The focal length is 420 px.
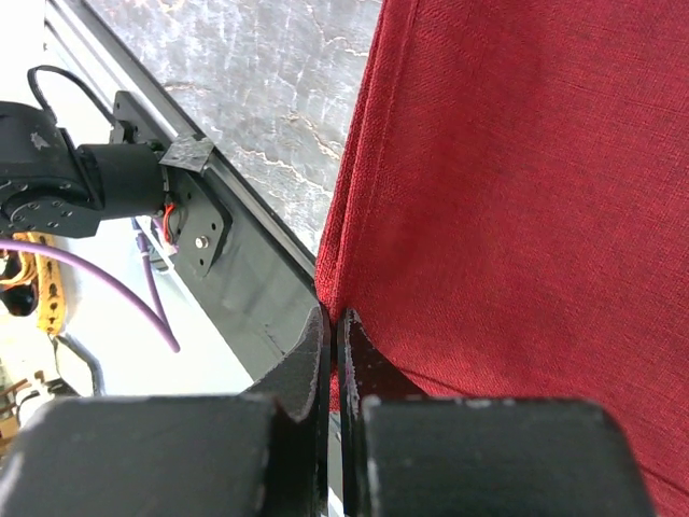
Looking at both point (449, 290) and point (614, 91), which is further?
point (449, 290)

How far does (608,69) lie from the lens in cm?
15.2

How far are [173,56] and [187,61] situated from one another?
0.89 inches

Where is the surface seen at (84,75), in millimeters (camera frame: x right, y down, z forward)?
(-288, -204, 464)

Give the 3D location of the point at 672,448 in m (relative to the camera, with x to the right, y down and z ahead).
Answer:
(0.129, 0.074, 0.164)

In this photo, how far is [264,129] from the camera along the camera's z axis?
0.290m

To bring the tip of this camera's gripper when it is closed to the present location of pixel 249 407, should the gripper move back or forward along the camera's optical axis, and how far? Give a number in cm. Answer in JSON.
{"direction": "back", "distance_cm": 11.5}

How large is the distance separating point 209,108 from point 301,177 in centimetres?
11.3

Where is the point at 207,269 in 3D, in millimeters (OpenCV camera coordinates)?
(-115, 9, 356)

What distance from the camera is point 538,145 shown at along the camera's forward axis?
168 millimetres

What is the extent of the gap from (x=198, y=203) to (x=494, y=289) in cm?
25.1

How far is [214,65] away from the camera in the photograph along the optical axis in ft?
1.022

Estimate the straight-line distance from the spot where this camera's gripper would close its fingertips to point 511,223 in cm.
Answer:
8.7

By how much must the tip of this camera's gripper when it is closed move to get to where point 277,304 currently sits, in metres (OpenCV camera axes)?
(-0.047, 0.013, 0.167)

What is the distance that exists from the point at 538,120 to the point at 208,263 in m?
0.273

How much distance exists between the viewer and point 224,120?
317 millimetres

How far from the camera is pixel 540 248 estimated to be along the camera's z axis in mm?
174

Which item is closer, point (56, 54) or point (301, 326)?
point (301, 326)

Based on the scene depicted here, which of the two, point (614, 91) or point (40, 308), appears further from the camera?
point (40, 308)

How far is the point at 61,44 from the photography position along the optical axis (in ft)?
1.606

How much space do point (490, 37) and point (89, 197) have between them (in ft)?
0.940

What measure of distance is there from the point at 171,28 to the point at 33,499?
38.9 centimetres

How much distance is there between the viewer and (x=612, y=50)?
15.0cm

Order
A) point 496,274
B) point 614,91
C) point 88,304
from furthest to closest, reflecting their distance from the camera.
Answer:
point 88,304
point 496,274
point 614,91

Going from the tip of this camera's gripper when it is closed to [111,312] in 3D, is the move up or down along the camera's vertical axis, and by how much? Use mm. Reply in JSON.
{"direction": "down", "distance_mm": 49}

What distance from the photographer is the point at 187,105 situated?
1.131 feet

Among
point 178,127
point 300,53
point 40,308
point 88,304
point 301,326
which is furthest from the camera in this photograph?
point 40,308
